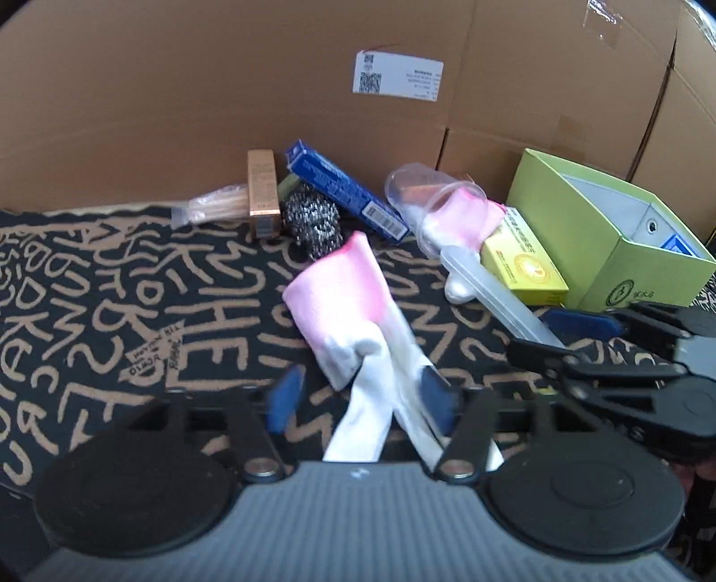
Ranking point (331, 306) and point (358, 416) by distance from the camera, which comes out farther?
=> point (331, 306)
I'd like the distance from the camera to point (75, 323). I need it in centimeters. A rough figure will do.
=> 17 centimetres
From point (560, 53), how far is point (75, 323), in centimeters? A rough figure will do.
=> 50 centimetres
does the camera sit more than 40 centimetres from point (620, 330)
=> no
